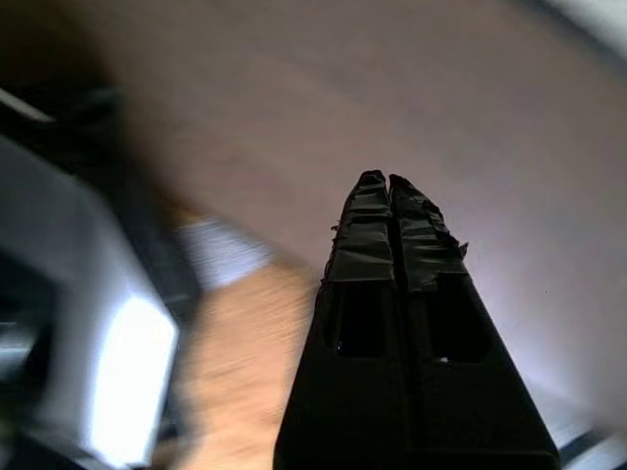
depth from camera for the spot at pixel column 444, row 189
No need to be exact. 639 millimetres from the camera.
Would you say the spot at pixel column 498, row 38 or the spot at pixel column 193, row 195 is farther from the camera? The farther one is the spot at pixel column 193, row 195.
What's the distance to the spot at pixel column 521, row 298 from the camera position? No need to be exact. I'd estimate 685 millimetres.
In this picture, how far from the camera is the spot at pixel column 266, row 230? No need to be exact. The spot at pixel column 266, row 230 sits about 676 millimetres away.
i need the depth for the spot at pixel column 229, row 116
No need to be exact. 630 millimetres, roughly.
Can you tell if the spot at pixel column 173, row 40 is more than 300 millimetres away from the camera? Yes.
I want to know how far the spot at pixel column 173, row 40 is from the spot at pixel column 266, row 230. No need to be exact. Just about 249 millimetres.
